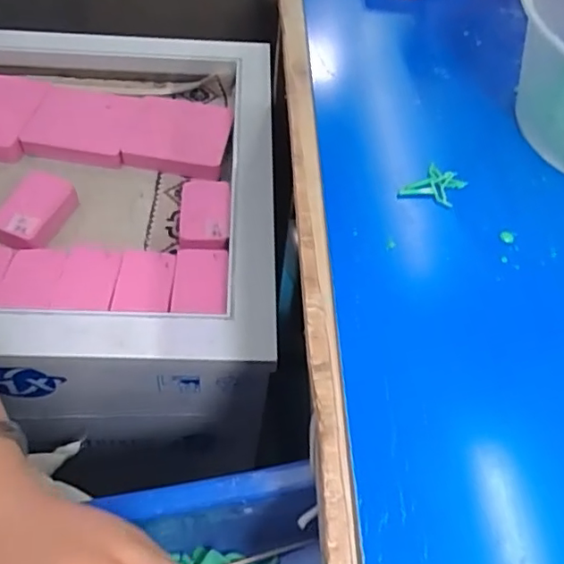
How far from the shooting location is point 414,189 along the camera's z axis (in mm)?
306

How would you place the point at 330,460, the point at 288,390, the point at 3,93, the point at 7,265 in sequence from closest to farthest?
the point at 330,460
the point at 7,265
the point at 288,390
the point at 3,93

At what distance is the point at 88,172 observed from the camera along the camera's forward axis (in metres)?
0.557

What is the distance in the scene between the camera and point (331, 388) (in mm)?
244

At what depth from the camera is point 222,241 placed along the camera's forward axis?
49.8cm

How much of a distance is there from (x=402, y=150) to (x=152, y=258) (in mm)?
246

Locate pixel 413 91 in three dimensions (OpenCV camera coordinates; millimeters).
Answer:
(87, -126, 363)

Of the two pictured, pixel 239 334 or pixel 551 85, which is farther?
pixel 239 334

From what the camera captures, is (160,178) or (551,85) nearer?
(551,85)

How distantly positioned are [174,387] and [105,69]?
38.0 cm

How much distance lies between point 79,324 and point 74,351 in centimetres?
2.4

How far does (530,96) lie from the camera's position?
12.86 inches

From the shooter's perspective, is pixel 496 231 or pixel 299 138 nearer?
pixel 496 231

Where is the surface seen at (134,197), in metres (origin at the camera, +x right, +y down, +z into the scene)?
(-0.146, -0.084, 0.548)

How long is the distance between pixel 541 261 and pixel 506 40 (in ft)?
0.670

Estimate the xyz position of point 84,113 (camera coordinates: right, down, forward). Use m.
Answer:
(-0.210, -0.180, 0.576)

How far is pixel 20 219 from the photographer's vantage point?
1.582ft

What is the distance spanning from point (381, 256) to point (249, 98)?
0.346 meters

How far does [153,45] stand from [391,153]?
0.409 m

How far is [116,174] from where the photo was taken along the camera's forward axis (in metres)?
0.557

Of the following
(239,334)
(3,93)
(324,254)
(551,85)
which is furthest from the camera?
(3,93)

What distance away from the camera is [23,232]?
47.7 centimetres

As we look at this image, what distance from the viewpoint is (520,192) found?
0.313m
